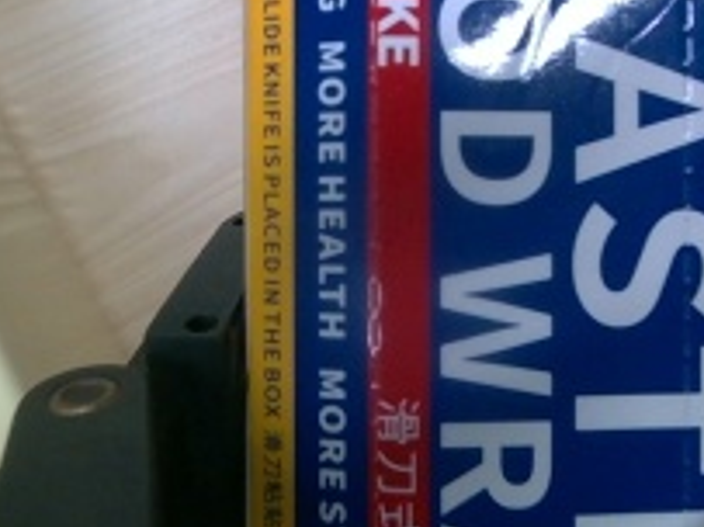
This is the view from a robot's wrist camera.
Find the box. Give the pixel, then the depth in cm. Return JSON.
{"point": [532, 209], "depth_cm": 7.1}
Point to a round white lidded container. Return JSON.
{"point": null}
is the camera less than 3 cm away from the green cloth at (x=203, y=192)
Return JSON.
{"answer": null}
